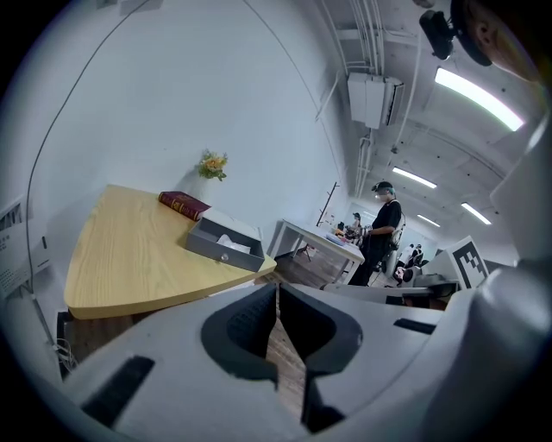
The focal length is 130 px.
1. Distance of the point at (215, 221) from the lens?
43.7 centimetres
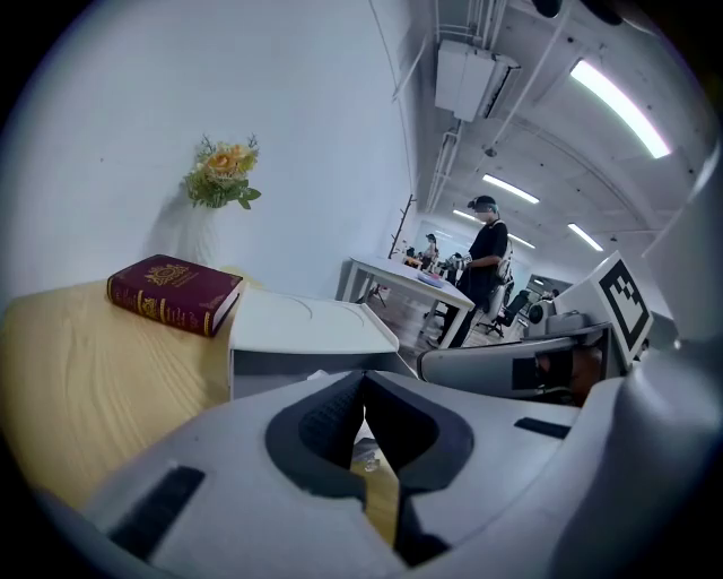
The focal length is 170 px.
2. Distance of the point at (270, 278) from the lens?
65.2 centimetres
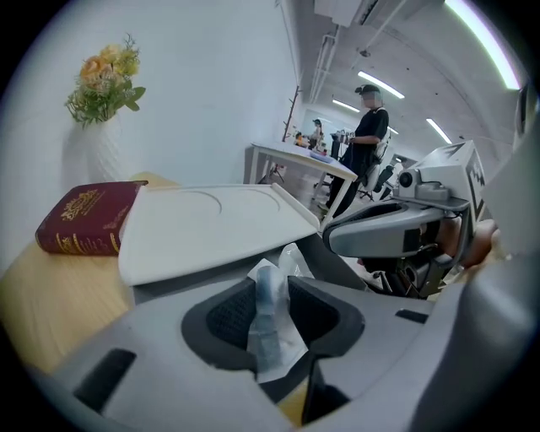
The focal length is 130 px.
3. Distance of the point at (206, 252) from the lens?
10.9 centimetres
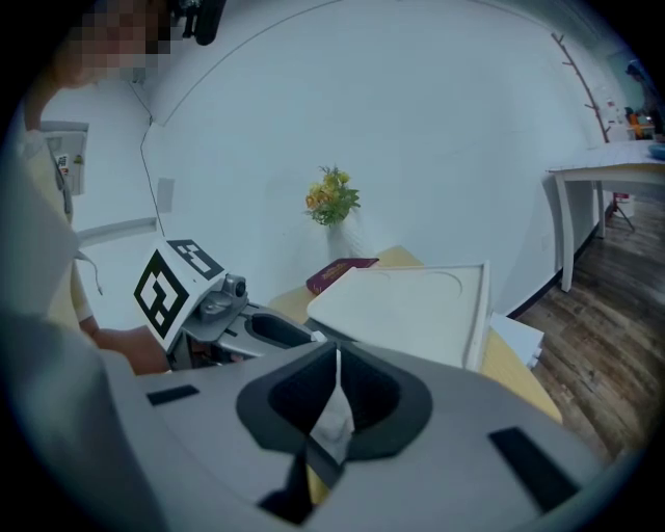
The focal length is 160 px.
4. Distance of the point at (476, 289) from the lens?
12.8 centimetres
